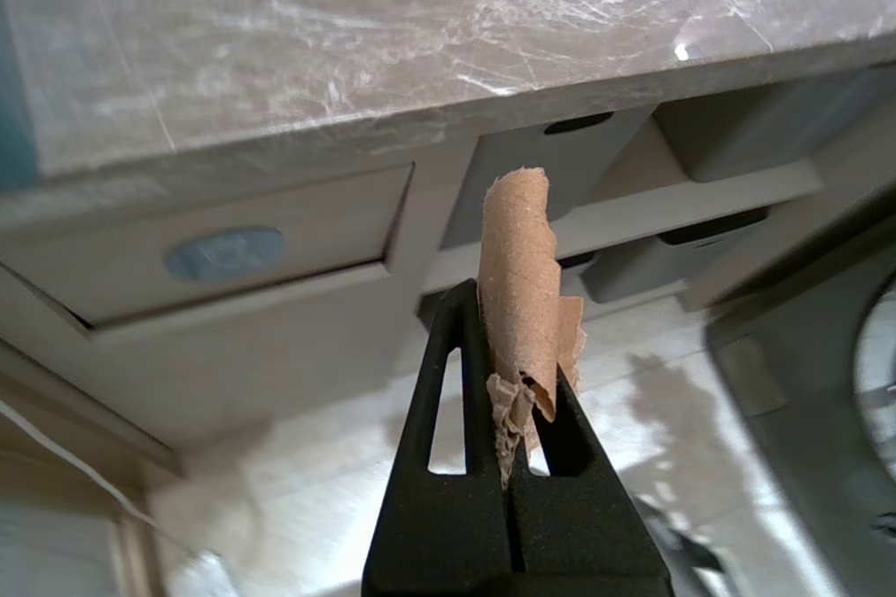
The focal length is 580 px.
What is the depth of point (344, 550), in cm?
106.5
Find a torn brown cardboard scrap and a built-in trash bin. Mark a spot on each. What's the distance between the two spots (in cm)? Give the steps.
Torn brown cardboard scrap: pixel (534, 333), depth ≈ 8.1 cm
Built-in trash bin: pixel (649, 262), depth ≈ 107.5 cm
Offset in the image plane ≈ 41.5 cm
Depth offset = 107.5 - 8.1 = 99.4 cm
Distance = √(offset in the image plane² + depth offset²) = √(41.5² + 99.4²) = 107.7 cm
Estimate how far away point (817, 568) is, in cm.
120.2
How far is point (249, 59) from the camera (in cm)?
33.2
